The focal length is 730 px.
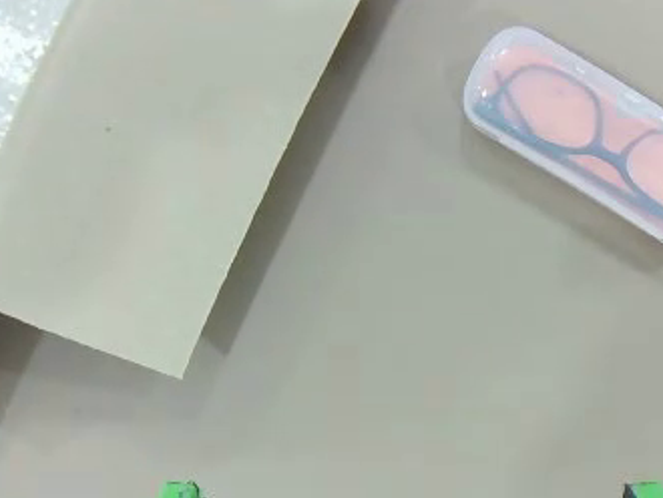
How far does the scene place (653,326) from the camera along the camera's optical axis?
36.9cm

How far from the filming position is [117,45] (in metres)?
0.331

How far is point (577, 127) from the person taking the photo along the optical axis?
376 millimetres

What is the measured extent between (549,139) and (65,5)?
0.983ft

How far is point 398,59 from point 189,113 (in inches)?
4.85

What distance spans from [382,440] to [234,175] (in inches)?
6.43

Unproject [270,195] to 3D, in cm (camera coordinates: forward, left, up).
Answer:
(40.3, 3.4, 3.0)

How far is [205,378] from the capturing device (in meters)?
0.404

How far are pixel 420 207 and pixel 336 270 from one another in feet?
0.186

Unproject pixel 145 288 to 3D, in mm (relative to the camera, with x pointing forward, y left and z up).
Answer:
(354, 93, -18)

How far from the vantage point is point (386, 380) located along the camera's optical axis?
1.276 feet

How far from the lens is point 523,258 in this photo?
0.382 meters

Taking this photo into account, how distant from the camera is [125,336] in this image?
35.5 centimetres

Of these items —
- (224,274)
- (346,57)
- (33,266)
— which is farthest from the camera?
(346,57)

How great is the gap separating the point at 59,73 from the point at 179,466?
0.227 m

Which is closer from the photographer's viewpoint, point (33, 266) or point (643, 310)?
point (33, 266)

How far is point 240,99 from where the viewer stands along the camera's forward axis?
0.352 m

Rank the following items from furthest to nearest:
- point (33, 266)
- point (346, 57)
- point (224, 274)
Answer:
point (346, 57) → point (224, 274) → point (33, 266)

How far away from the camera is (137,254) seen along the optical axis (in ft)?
1.147

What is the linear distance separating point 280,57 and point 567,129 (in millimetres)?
158

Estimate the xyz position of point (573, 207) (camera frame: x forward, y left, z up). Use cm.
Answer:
(37.9, -13.1, 2.4)

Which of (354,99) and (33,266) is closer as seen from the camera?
(33,266)

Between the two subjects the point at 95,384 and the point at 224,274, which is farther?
the point at 95,384
